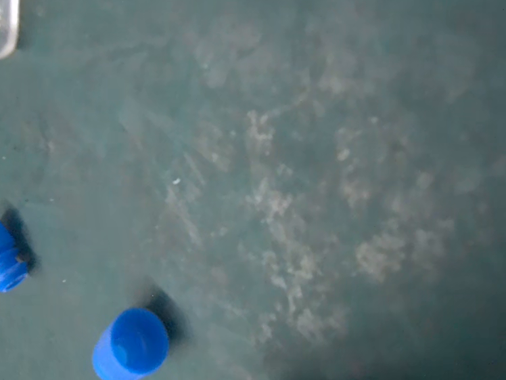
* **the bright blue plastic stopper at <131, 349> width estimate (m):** 0.02
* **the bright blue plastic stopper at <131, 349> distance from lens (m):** 0.11
